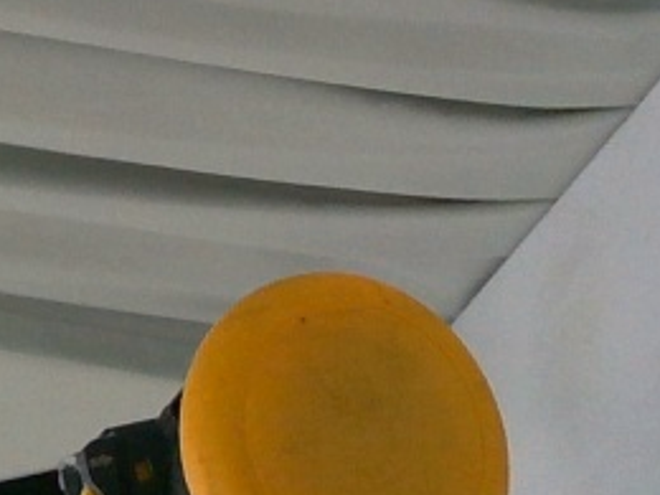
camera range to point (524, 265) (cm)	78
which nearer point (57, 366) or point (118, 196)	point (118, 196)
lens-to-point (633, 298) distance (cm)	61
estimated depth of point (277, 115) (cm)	60
